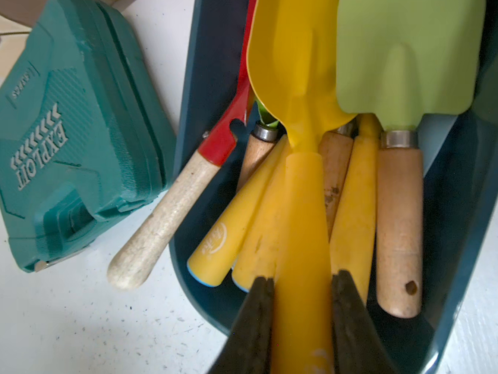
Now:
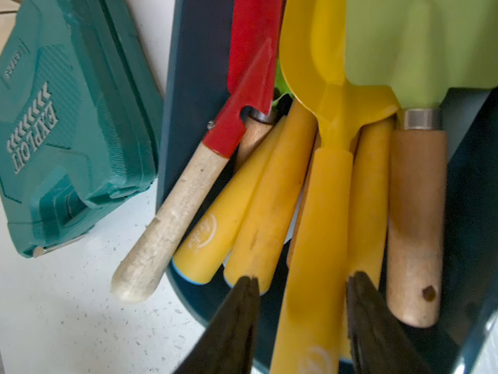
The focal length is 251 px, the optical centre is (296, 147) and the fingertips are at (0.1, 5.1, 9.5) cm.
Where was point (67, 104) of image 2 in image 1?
[77, 123]
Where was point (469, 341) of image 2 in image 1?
[440, 329]
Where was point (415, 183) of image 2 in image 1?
[397, 193]
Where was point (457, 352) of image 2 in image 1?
[431, 340]
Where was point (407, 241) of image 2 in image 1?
[391, 242]
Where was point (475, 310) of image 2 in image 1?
[445, 301]
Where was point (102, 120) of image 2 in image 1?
[114, 139]
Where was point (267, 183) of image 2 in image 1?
[270, 194]
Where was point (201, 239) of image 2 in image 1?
[213, 246]
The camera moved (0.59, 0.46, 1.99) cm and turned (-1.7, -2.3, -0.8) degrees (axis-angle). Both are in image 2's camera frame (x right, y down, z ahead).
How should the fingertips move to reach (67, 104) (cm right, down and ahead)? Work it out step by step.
In image 1: (77, 123)
Lens distortion: small
Corrected for the turn = (77, 123) rotated by (1.7, 2.3, 0.8) degrees = (94, 113)
Parallax in x = 94 - 67 = 27 px
Pixels from centre = 94 - 296 = -202 px
Depth = (focal length * move right - pixels from centre * move ahead) / parallax = (251 * 0.59 - (-202) * 1.99) / 27 = (148.09 - (-401.98)) / 27 = 550.07 / 27 = 20.4 cm
Right of the camera: about -18.7 cm
Down from the camera: about -3.3 cm
From the fingertips = (right, down, depth) - fingertips = (-18.7, -3.3, 20.4) - (0.1, 5.1, 9.5) = (-18.8, -8.4, 10.9) cm
Would closing now pinch that exact spot? no
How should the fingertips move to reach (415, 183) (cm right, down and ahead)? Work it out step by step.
In image 1: (397, 193)
Lens distortion: small
Corrected for the turn = (397, 193) rotated by (1.7, 2.3, 0.8) degrees = (408, 188)
Parallax in x = 408 - 415 = -7 px, too small to triangulate
Estimated depth: about 10.2 cm
Right of the camera: about 4.8 cm
Down from the camera: about 1.3 cm
From the fingertips = (right, down, depth) - fingertips = (4.8, 1.3, 10.2) - (0.1, 5.1, 9.5) = (4.7, -3.8, 0.7) cm
Would closing now pinch that exact spot? no
